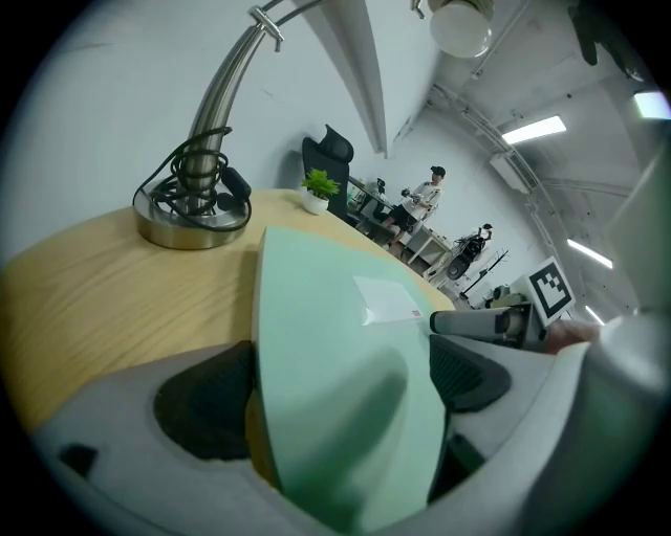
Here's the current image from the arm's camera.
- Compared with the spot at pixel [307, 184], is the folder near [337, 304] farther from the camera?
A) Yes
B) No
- B) No
